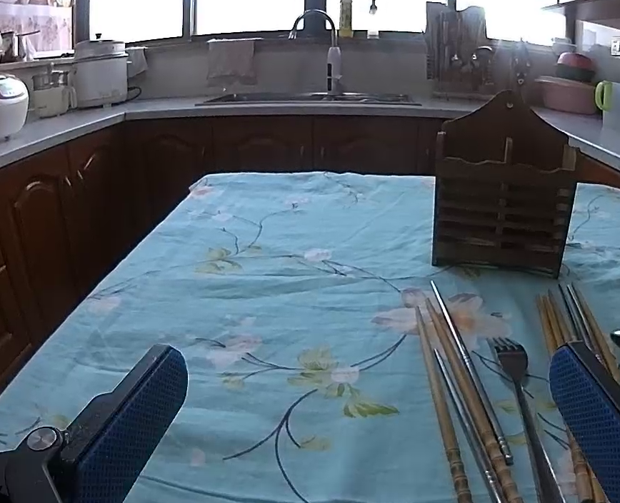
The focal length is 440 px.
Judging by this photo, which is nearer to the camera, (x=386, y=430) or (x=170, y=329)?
(x=386, y=430)

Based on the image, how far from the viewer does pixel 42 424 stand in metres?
0.24

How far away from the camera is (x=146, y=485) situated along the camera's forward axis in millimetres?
210

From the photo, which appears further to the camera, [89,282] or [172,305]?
[89,282]

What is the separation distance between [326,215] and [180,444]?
0.40 metres

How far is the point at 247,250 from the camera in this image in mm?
495

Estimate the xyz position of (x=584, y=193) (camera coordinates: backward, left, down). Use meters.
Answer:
(-0.666, -0.483, -0.097)

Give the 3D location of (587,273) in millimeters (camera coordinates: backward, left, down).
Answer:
(-411, -299, 29)

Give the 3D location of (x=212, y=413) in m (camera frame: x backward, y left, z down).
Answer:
(-0.265, 0.064, 0.104)

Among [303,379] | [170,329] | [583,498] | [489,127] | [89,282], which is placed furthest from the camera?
[89,282]

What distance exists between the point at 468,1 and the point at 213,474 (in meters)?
2.22

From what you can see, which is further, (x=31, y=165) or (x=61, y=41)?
(x=61, y=41)

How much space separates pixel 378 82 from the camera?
1851 mm

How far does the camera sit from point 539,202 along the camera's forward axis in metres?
0.39

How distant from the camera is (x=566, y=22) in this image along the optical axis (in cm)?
173.8

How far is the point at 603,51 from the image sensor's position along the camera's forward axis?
1513 mm

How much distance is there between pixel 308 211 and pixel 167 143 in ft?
3.53

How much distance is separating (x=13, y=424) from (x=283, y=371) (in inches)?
7.98

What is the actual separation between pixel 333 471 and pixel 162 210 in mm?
1515

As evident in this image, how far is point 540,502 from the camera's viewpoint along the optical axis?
0.604 ft

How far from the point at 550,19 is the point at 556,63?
385 mm

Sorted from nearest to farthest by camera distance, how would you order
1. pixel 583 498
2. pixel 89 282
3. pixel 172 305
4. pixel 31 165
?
pixel 583 498
pixel 172 305
pixel 31 165
pixel 89 282

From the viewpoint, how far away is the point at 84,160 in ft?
4.17
